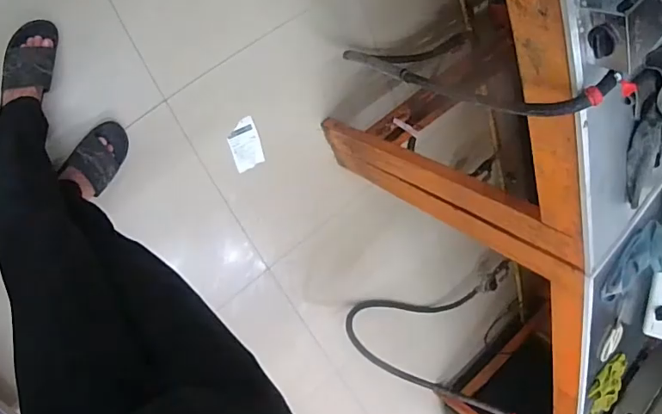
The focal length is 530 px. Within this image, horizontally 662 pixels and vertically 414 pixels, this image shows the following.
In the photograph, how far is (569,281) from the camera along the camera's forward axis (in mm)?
952

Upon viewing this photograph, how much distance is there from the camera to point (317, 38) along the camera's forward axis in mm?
1349

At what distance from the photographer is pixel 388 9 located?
142.4 cm

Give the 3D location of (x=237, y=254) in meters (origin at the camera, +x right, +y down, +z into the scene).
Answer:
(-0.257, 0.129, 1.439)

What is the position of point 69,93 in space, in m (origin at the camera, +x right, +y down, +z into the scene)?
(-0.559, -0.239, 1.018)

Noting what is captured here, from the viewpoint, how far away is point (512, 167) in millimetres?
2000

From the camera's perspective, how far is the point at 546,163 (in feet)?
2.660

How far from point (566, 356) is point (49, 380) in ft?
3.498

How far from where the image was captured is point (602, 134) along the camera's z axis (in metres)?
0.732

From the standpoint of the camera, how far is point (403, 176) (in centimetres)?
123.5

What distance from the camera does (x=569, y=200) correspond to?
81.0 cm

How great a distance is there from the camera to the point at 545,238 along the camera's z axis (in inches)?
36.27

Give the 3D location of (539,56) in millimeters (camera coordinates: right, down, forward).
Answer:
(283, -205, 665)
